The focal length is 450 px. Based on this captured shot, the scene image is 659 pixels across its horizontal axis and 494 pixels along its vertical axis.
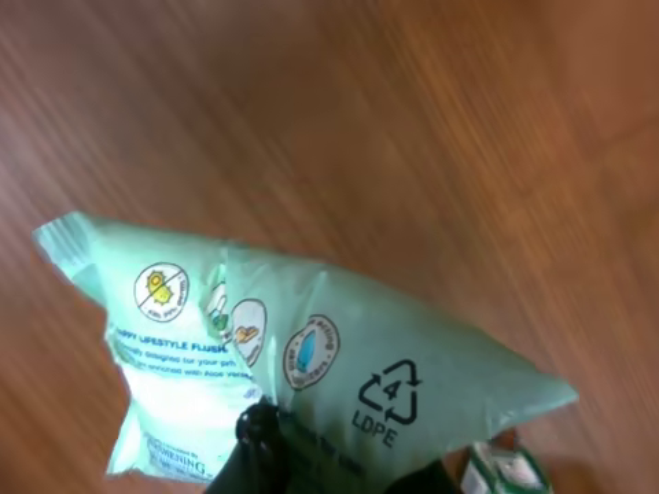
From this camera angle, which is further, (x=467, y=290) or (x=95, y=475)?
(x=95, y=475)

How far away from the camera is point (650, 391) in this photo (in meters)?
0.22

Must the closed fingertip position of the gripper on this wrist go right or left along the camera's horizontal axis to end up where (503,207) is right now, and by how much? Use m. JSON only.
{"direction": "right", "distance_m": 0.076}

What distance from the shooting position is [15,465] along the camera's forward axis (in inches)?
8.83

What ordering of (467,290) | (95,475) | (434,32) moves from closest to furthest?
(434,32), (467,290), (95,475)

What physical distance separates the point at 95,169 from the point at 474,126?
16.0cm

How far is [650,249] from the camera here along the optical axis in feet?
0.67

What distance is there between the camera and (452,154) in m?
0.19

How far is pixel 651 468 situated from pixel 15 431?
33.1cm

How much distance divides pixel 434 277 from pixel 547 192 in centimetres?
6.2

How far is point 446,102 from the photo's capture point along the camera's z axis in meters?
0.18

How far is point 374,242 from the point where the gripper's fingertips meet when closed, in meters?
0.11

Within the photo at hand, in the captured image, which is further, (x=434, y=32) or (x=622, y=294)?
(x=622, y=294)

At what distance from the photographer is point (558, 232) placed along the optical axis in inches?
7.86

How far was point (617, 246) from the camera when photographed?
202 mm

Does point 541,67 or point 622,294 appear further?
point 622,294

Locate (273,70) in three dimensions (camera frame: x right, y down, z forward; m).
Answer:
(-0.022, -0.071, 0.179)

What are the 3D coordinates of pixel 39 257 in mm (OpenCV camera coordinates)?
(-127, 4, 196)

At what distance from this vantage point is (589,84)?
0.601 feet

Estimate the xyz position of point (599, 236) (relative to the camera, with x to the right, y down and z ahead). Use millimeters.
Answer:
(124, -5, 201)

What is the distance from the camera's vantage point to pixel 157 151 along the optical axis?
18.6 cm

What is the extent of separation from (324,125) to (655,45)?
14.1 cm

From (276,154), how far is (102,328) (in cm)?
11.3

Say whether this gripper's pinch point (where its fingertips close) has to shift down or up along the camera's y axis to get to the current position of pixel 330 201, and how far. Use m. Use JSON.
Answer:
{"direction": "up", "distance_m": 0.054}

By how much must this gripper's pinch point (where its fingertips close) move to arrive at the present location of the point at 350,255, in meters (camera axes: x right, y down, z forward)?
(0.008, -0.030, 0.104)

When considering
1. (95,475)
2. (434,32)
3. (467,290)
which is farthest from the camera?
(95,475)
